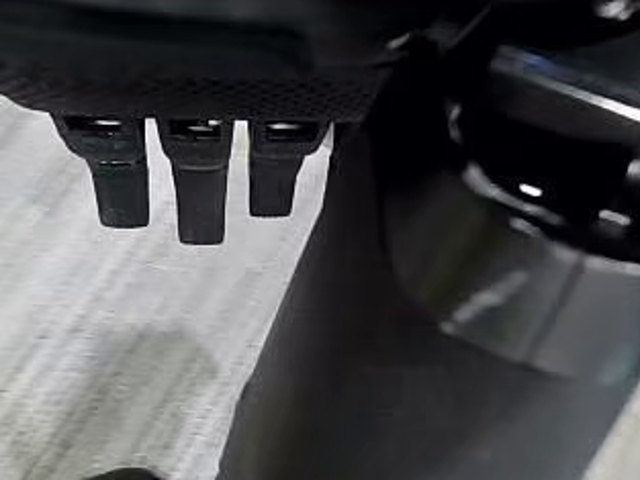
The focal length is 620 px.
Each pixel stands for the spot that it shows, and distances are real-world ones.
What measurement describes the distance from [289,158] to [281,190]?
0.024 meters

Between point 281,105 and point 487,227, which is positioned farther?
point 281,105

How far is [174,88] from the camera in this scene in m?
0.080

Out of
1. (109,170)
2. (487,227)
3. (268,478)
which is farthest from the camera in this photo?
(109,170)

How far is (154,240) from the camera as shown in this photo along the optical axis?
641 millimetres

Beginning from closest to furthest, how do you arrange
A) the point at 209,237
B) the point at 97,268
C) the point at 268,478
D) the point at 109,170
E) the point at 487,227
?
the point at 487,227 < the point at 268,478 < the point at 109,170 < the point at 209,237 < the point at 97,268

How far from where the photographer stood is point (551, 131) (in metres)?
0.063

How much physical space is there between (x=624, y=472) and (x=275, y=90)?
2.692 feet

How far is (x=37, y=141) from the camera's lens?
2.047 ft

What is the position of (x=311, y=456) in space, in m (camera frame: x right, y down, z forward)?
(-0.001, 0.026, 0.075)

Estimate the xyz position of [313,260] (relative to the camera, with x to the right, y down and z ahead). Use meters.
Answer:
(-0.001, 0.003, 0.075)

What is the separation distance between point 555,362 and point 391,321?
1.6cm

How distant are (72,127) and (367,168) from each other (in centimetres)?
7.5

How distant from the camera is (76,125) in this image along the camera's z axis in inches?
4.63

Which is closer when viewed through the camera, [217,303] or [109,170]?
[109,170]

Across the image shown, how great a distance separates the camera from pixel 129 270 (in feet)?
2.052

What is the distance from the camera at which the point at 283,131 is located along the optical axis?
11.8cm

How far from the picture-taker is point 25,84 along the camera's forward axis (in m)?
0.076

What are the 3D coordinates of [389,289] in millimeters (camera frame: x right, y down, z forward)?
(7, 5, 64)

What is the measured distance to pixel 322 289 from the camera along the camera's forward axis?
0.072m

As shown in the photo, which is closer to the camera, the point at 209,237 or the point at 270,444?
the point at 270,444

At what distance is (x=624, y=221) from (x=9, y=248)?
0.627 m

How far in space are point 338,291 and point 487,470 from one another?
24 millimetres
